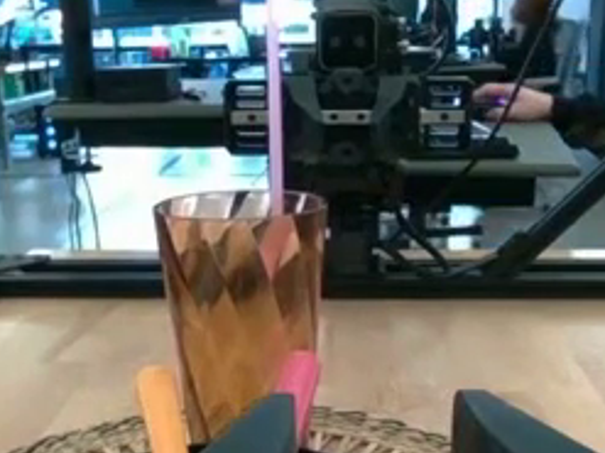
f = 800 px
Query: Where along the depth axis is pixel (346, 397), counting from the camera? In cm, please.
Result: 55.3
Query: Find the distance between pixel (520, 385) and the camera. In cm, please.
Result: 57.2
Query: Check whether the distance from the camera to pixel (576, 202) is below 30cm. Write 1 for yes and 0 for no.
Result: 0
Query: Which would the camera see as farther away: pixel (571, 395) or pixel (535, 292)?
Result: pixel (535, 292)
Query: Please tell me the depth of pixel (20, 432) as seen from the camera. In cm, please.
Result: 51.0
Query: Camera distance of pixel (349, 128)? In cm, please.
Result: 60.0
